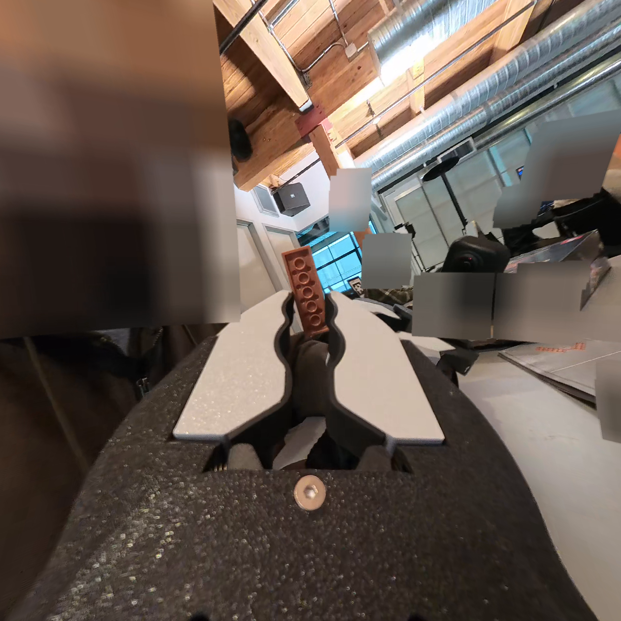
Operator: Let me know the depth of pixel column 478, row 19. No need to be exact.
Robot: It's roughly 3.17m from the lens.
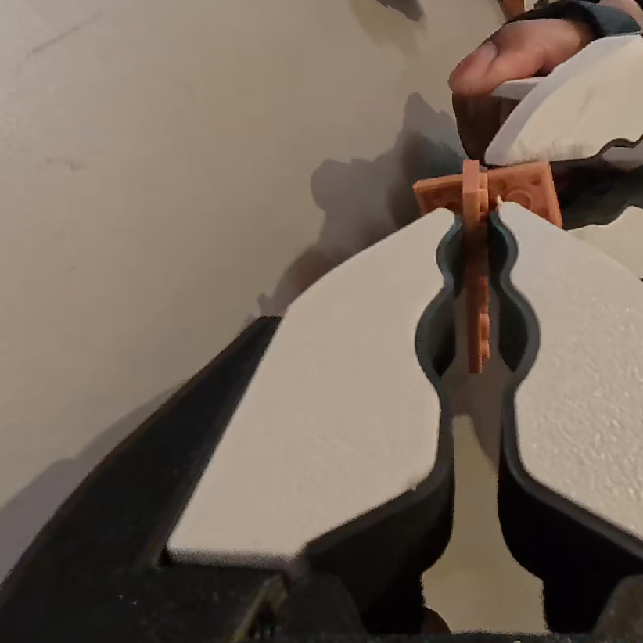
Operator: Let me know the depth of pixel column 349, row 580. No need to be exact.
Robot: It's roughly 0.07m from the lens.
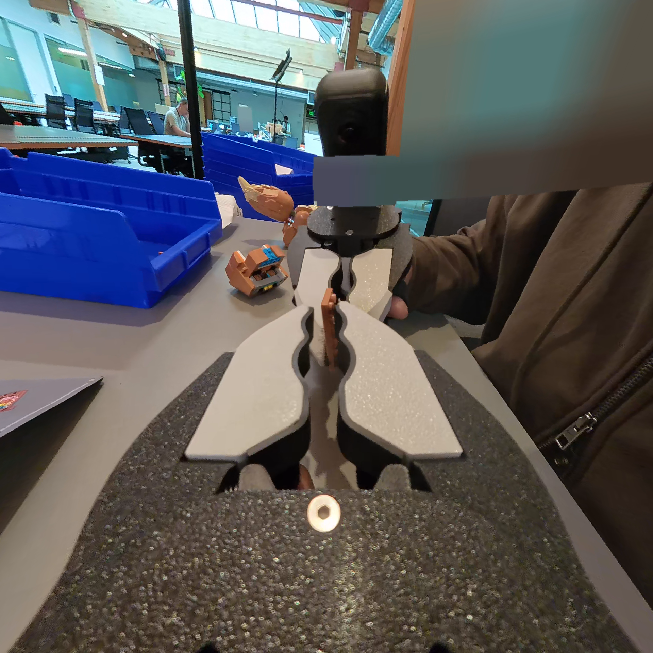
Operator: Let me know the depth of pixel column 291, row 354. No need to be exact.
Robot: It's roughly 0.09m from the lens.
